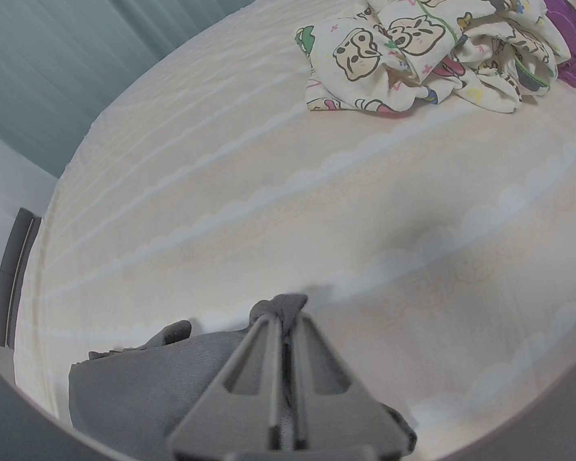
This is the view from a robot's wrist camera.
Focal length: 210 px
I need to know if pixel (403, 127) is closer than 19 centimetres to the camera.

Yes.

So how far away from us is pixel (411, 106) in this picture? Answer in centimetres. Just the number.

13.1

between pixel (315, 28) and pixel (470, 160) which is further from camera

pixel (315, 28)

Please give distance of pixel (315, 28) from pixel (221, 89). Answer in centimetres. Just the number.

16.5

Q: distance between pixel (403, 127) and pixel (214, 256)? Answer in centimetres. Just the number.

16.6

